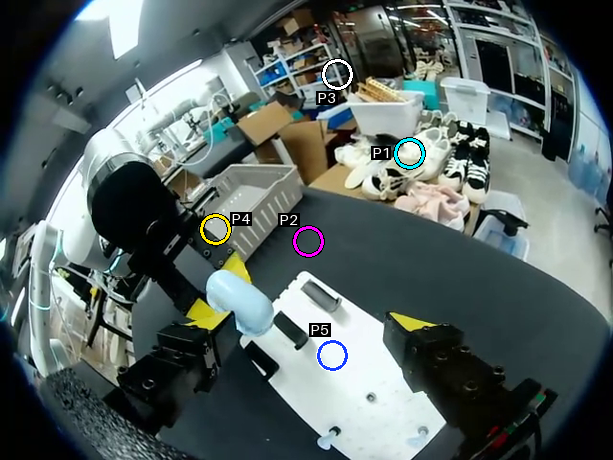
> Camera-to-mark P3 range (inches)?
about 94.7 inches
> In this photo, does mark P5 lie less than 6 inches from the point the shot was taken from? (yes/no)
no
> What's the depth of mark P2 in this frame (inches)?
about 14.7 inches
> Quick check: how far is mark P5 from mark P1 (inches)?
about 30.2 inches
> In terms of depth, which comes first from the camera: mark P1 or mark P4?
mark P4
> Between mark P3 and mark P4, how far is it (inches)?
about 129.9 inches
